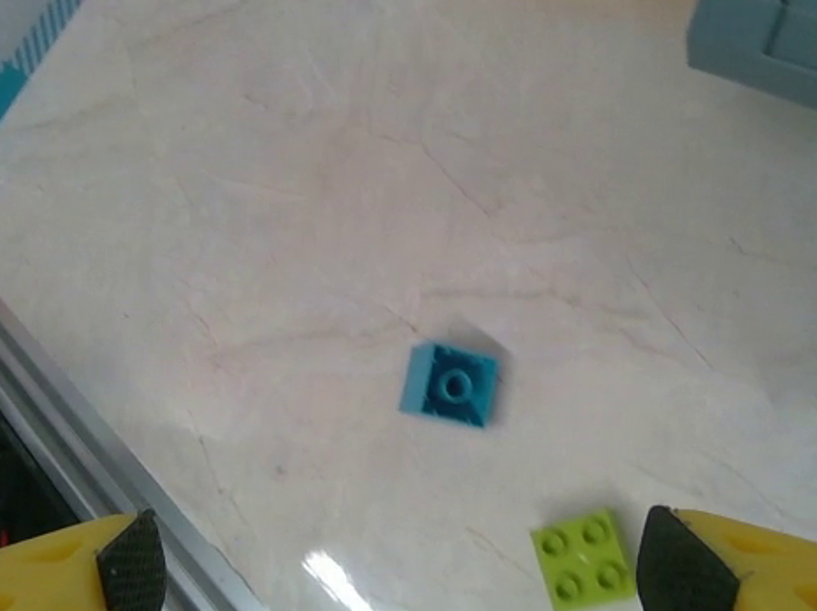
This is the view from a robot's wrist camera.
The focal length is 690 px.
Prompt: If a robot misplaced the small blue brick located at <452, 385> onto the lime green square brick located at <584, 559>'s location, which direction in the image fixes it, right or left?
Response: left

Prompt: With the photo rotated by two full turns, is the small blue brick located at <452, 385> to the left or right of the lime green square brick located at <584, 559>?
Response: left

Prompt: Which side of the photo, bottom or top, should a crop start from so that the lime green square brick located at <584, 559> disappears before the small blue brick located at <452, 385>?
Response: bottom

